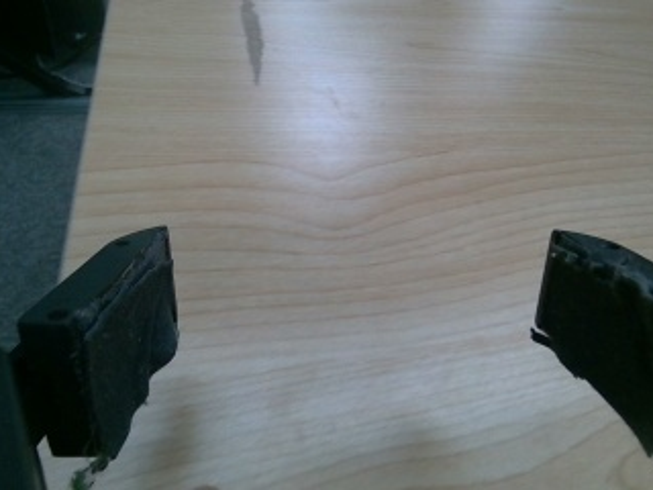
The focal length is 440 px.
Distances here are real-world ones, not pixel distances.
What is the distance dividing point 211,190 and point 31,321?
105 mm

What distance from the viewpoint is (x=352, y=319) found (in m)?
0.137

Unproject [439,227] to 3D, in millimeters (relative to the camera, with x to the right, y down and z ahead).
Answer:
(42, -6, 167)

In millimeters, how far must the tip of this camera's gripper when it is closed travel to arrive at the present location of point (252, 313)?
37

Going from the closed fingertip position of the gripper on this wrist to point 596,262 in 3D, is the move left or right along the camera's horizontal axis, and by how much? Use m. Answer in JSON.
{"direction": "right", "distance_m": 0.043}

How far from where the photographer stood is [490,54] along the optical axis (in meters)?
0.261

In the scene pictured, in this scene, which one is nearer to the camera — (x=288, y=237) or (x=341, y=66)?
(x=288, y=237)

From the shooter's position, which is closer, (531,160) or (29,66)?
(531,160)

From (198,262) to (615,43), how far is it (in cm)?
31.2

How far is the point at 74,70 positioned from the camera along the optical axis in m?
1.167

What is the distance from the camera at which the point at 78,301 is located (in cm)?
6.5

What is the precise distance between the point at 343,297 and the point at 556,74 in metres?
0.206

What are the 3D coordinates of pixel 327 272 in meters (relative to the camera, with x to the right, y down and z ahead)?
(0.000, 0.009, 0.146)

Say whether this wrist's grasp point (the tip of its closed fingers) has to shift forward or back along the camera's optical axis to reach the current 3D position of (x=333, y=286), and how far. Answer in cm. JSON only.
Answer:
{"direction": "forward", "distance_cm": 3.0}

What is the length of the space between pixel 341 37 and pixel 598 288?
0.210 metres

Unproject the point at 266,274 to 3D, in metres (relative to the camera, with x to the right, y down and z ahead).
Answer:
(-0.019, 0.010, 0.142)

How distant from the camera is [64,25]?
3.681 feet

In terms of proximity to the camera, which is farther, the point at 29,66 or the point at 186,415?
the point at 29,66

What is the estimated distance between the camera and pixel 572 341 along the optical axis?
88 millimetres

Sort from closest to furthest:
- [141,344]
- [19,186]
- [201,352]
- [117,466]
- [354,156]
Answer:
[141,344]
[117,466]
[201,352]
[354,156]
[19,186]

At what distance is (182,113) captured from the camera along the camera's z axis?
18.5 cm

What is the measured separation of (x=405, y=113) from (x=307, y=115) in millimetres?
48

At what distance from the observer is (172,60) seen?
0.681ft

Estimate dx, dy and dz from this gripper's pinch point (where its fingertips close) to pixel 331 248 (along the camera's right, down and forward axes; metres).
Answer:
(-0.004, -0.006, 0.039)

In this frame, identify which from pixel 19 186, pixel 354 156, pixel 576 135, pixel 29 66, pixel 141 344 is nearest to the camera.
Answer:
pixel 141 344

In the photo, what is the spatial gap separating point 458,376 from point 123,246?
0.099 meters

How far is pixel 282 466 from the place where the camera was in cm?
10.8
